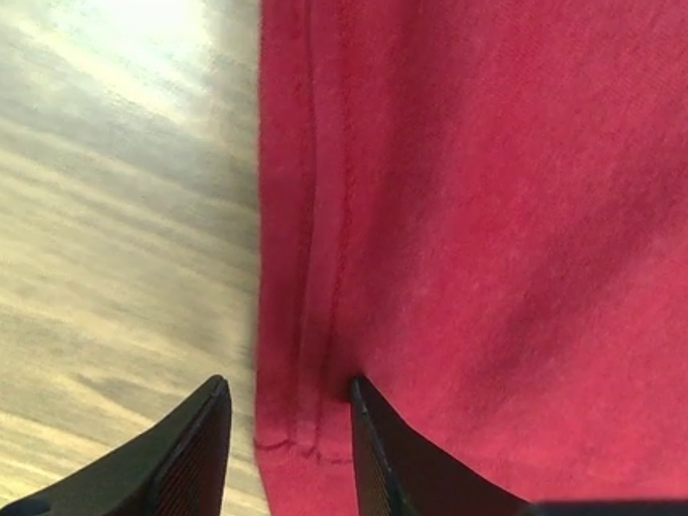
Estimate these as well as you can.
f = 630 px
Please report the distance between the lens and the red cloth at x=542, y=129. Somewhere near 4.7 inches.
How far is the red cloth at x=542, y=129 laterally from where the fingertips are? 2.0 inches to the right.
